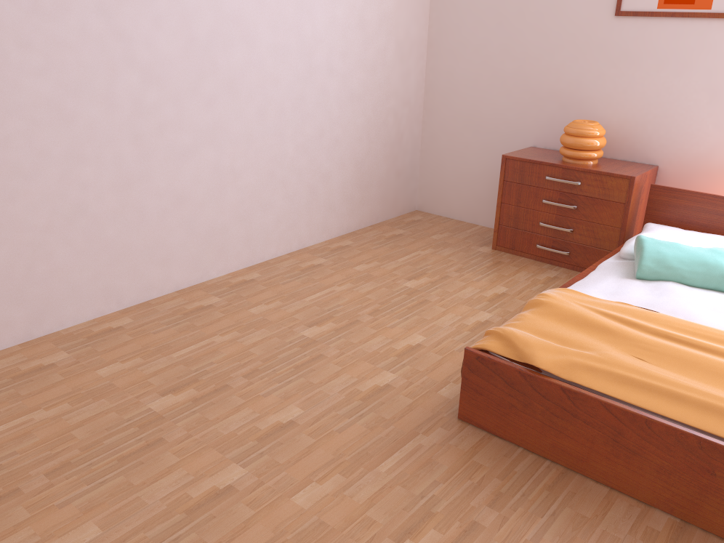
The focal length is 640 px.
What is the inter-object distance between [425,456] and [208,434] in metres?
0.76

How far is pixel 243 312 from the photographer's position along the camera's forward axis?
3.20 m

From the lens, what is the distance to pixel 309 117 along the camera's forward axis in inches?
152

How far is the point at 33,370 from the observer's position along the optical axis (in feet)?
8.63

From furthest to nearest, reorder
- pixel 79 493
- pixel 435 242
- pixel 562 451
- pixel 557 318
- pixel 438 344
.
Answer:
pixel 435 242 > pixel 438 344 > pixel 557 318 > pixel 562 451 > pixel 79 493

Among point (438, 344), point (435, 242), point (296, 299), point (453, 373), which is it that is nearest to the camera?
point (453, 373)

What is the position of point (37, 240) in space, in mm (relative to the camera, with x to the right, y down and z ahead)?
(-1396, -135, 2774)

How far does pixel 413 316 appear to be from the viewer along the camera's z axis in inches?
127

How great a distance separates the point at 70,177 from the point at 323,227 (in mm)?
1740

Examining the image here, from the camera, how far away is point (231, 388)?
2.55m

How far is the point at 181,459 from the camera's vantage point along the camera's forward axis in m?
2.13

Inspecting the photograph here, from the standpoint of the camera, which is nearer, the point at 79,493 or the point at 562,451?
the point at 79,493

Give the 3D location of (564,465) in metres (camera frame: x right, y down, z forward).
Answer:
(0.68, 0.65, 2.15)

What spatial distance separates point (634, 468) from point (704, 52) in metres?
2.57

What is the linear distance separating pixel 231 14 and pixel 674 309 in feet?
8.19

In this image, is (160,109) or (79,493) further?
(160,109)

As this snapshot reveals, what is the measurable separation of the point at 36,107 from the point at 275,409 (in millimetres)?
1568

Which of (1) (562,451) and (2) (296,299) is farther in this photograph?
(2) (296,299)

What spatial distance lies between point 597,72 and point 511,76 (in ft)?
1.86

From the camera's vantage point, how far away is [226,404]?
8.02ft

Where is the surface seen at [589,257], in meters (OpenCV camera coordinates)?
(1.35, -0.08, 3.81)

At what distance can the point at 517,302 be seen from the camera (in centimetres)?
342

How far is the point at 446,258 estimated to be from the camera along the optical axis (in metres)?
4.02
